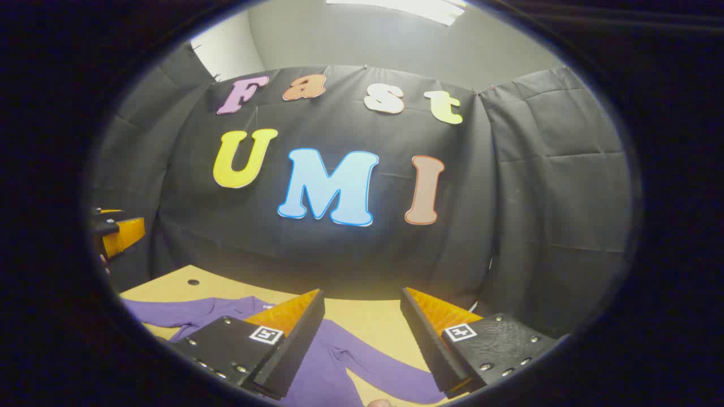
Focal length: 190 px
### For this image, determine the depth of point (370,177).
About 66.9 cm

### Given the table @ (373,321) and point (329,86), return the one farther from the camera.
Point (329,86)

### Give me the range from the camera to point (377,191).
About 66.7 cm

### Depth estimate for point (513,176), please.
About 61.2 cm

### What is the distance between the camera and point (489,216)?
About 67.1 cm

### I need the actual distance from the table @ (373,321) to point (434,196), not the on-screen one.
About 58.2 cm

### Need depth of point (293,78) from the camera.
About 68.5 cm

